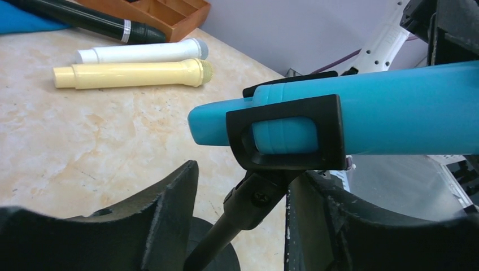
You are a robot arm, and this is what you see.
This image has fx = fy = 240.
the microphone located at (190, 71) separation from fingertips (metres): 0.300
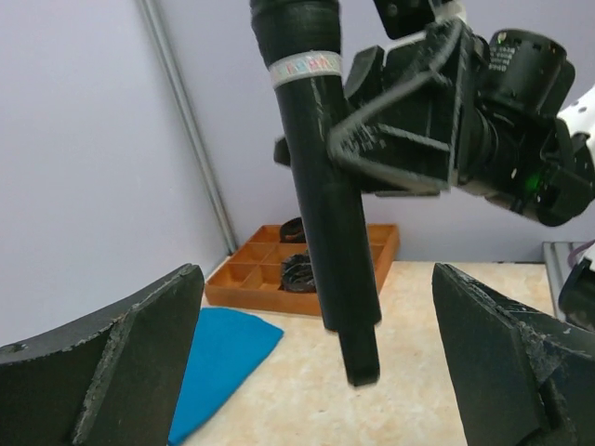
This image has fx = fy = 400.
the black microphone separation from fingertips (metres): 0.119
